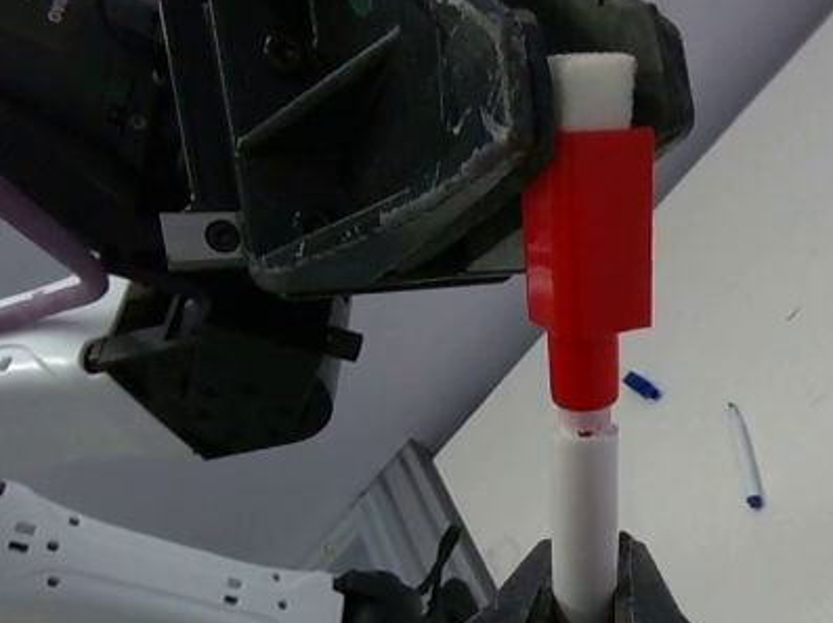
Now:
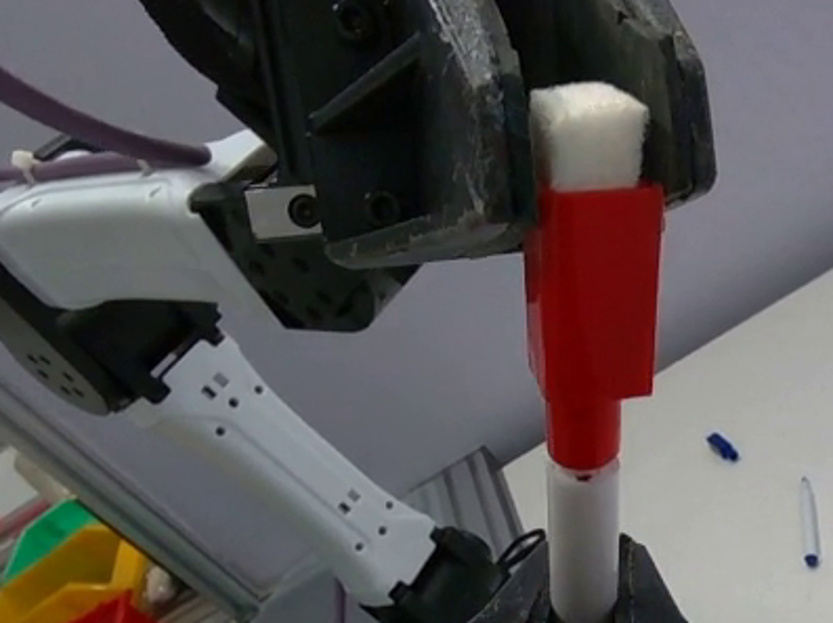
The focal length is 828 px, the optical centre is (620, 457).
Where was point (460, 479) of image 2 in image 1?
[396, 481]
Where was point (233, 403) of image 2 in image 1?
[53, 547]
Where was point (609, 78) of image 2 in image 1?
moved
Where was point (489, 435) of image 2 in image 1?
[415, 425]
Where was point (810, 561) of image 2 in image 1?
[754, 502]
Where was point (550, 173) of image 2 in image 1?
moved
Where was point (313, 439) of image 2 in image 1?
[155, 553]
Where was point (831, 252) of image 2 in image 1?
[716, 117]
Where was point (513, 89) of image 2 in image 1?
moved
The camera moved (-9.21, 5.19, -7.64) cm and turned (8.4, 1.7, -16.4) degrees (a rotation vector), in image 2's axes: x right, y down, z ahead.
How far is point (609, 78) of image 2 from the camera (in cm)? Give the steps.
Same point in image 1: it moved, so can't triangulate
Estimated depth ≈ 8.8 cm
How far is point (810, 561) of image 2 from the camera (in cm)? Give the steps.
Same point in image 1: (754, 502)
Lens distortion: small
With the camera's turn undone = (754, 502) rotated by (-8.4, -1.7, 16.4) degrees = (696, 657)
Parallax in x = 696 − 810 = -114 px
Pixels from centre = 696 − 620 = 76 px
Depth = (focal length × move right − pixels from centre × move ahead) / parallax = (828 × (-9.21) − 76 × (-7.64)) / (-114) = (-7625.88 − (-580.64)) / (-114) = -7045.24 / (-114) = 61.8 cm
